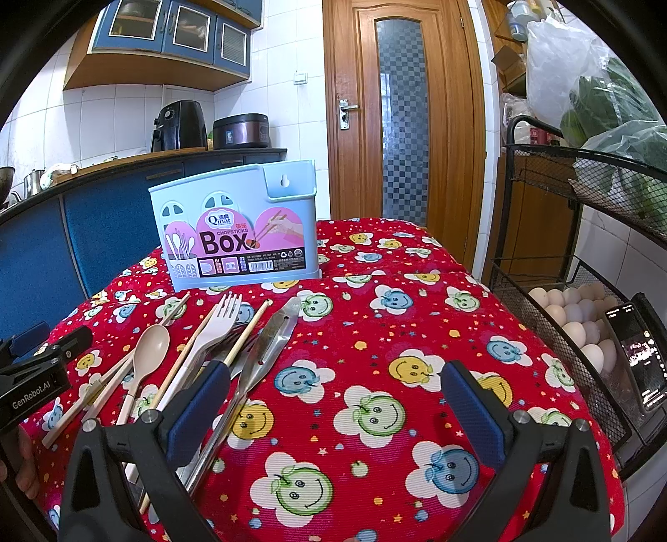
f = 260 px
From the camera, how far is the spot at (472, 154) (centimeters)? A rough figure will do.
108 cm
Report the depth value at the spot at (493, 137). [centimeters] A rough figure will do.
99 cm
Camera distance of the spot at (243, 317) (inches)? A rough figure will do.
9 in
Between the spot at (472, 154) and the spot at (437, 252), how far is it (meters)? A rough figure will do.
1.15 m
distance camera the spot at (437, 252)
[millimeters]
356 mm
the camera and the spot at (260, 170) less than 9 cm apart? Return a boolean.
false
